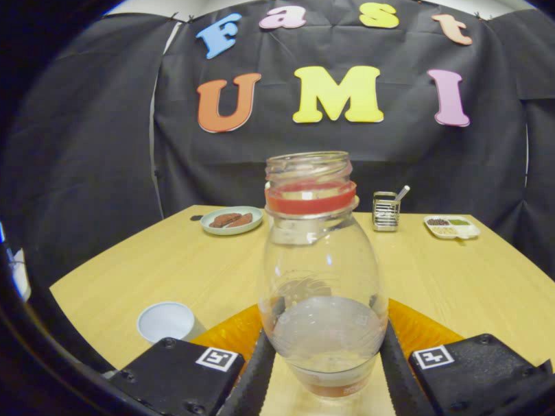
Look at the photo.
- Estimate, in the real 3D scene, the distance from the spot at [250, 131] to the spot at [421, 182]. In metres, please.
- 0.693 metres
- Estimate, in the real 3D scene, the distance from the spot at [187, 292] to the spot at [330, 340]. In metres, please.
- 0.370 metres
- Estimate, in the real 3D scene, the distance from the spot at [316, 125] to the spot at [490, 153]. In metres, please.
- 0.683 metres
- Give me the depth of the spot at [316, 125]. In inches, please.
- 30.1 inches
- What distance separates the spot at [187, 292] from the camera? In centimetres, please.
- 37.1 centimetres
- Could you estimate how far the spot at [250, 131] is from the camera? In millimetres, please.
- 867 millimetres
